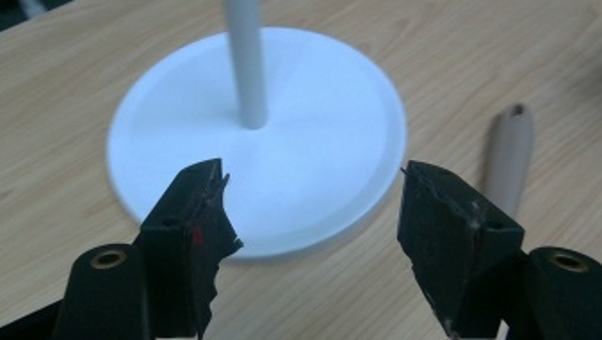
Q1. Relative to the camera, is pixel (246,292) farther off than pixel (588,301)? Answer yes or no.
A1. Yes

Q2. What's the 3D distance pixel (588,301) to pixel (496,175), in millimetres?
A2. 215 mm

Q3. Identify the one closer to the camera: pixel (205,88) or pixel (496,175).
A3. Pixel (496,175)

